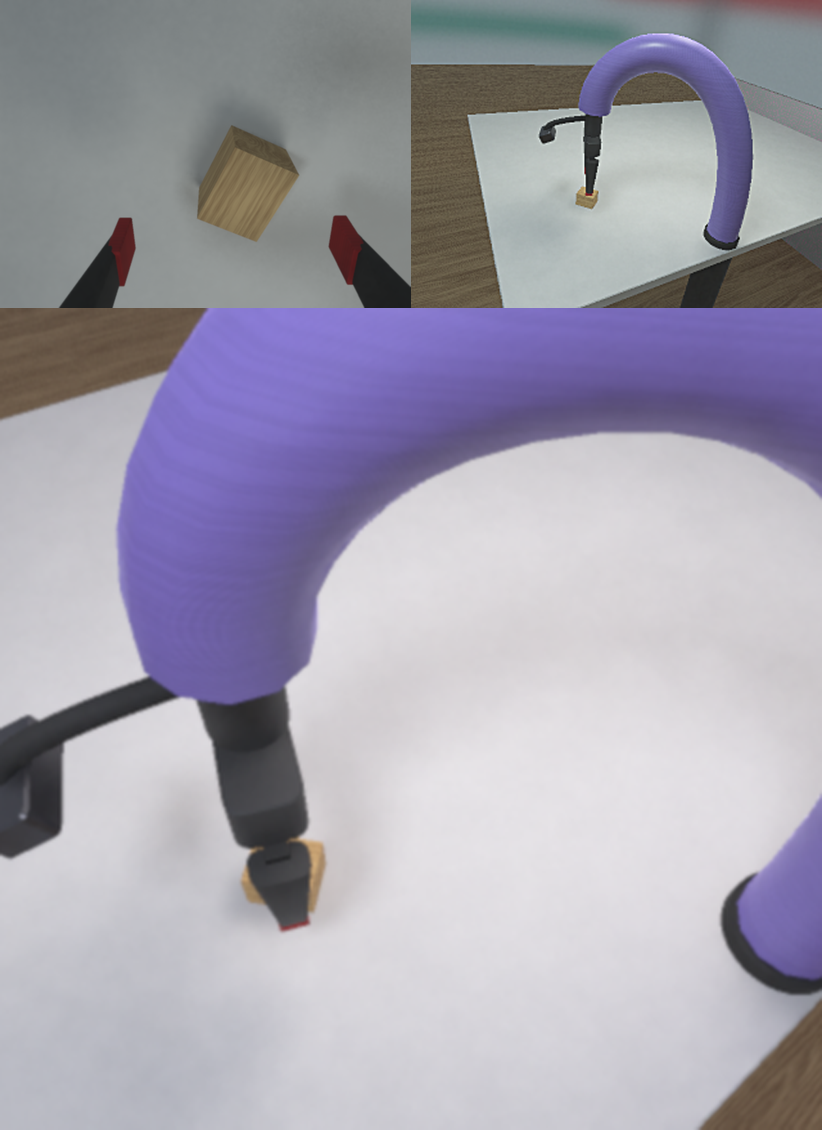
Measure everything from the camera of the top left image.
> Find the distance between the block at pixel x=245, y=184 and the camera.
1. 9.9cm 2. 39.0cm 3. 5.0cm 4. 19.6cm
4. 19.6cm
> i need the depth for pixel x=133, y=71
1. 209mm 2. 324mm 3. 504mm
1. 209mm
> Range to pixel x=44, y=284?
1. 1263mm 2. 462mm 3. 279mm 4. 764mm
3. 279mm
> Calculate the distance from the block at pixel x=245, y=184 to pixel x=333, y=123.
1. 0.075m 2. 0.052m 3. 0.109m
1. 0.075m
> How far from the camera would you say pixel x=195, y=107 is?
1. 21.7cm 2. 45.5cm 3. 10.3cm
1. 21.7cm
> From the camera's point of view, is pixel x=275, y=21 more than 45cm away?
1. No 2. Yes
1. No
